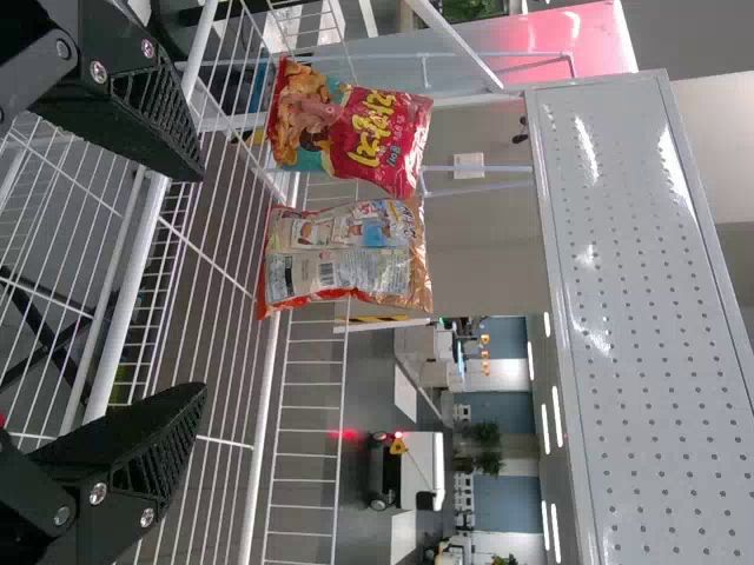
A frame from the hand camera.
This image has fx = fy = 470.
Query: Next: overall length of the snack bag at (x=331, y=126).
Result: About 20.9 cm
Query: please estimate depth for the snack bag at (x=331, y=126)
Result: About 60.6 cm
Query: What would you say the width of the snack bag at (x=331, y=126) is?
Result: About 12.9 cm
